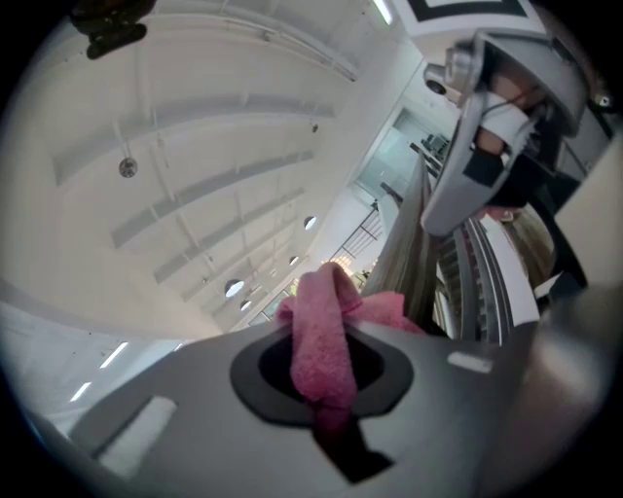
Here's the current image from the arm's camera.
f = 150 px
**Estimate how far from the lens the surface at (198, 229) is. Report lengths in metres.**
2.99 meters

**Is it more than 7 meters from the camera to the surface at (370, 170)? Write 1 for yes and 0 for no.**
0

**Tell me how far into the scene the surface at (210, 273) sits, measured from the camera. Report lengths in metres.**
4.29 meters

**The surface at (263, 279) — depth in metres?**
6.01 meters

